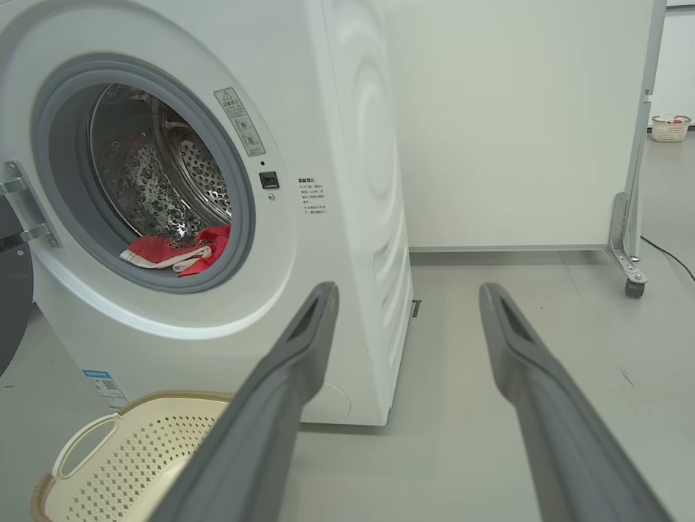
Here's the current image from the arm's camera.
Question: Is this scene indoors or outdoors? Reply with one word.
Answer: Indoors

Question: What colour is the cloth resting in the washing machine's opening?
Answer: Red and white

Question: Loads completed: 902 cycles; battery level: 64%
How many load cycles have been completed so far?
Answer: 902 load cycles have been completed.

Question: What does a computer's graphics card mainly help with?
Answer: Rendering images and video

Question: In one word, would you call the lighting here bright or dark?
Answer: Bright

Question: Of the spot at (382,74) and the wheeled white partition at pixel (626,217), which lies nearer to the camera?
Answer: The spot at (382,74)

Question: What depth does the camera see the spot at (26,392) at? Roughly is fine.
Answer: About 93 cm

